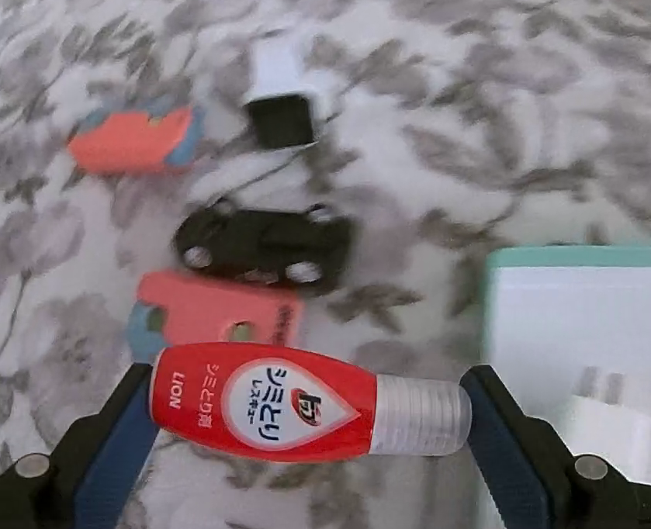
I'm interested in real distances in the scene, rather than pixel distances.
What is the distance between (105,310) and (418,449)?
0.520ft

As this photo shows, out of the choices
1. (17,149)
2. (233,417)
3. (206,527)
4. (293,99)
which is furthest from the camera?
(17,149)

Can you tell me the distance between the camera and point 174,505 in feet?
0.540

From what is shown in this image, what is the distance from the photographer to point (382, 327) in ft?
0.619

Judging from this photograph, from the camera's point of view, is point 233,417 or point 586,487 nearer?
point 586,487

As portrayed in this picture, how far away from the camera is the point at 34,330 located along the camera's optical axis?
0.201 metres

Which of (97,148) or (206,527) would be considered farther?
(97,148)

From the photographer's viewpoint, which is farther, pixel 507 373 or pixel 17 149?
pixel 17 149

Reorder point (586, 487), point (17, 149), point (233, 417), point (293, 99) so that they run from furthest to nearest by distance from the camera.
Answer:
point (17, 149)
point (293, 99)
point (233, 417)
point (586, 487)

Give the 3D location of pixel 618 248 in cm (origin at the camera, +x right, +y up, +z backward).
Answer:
(11.4, 0.5, -16.0)

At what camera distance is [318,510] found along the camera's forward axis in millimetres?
161

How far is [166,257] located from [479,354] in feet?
0.467

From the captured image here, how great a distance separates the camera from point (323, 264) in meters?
0.173

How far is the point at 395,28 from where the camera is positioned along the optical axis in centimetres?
26.0

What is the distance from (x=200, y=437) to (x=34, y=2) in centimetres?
45.1

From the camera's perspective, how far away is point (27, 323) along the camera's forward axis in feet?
0.663

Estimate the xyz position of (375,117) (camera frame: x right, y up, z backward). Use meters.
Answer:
(0.026, 0.073, -0.230)

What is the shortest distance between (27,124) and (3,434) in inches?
7.87

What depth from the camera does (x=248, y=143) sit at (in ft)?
0.765

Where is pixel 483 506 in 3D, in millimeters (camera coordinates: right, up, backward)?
(58, -88, -151)

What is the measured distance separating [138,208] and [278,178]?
0.237 ft

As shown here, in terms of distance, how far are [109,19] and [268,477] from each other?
1.093 ft

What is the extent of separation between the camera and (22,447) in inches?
6.94
